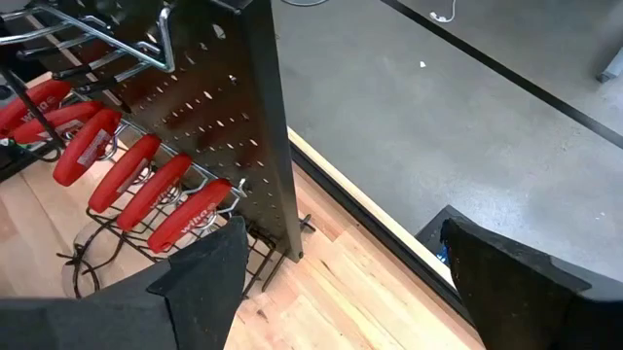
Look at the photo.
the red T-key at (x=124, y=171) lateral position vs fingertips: Left 167mm.
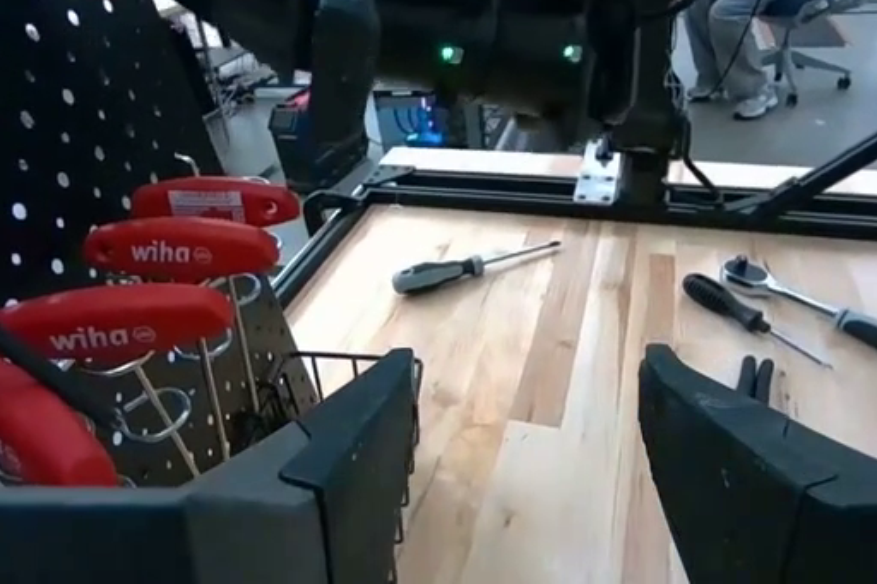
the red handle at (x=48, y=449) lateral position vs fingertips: Left 123mm.
